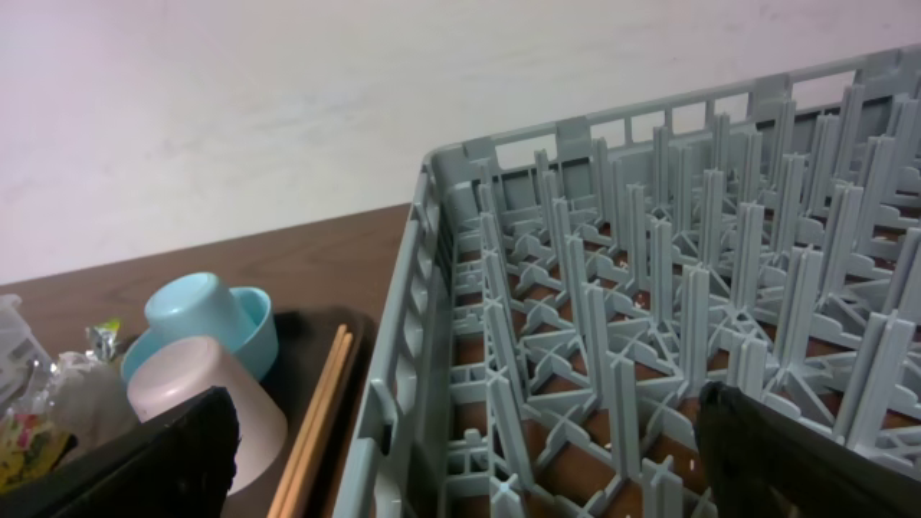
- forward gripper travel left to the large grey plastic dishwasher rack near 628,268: 0.274 metres
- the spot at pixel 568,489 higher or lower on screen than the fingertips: Lower
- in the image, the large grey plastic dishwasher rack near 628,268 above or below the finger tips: Above
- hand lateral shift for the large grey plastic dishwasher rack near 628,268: Right 0.139 metres
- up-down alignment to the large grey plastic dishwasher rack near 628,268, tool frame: Down 0.096 metres
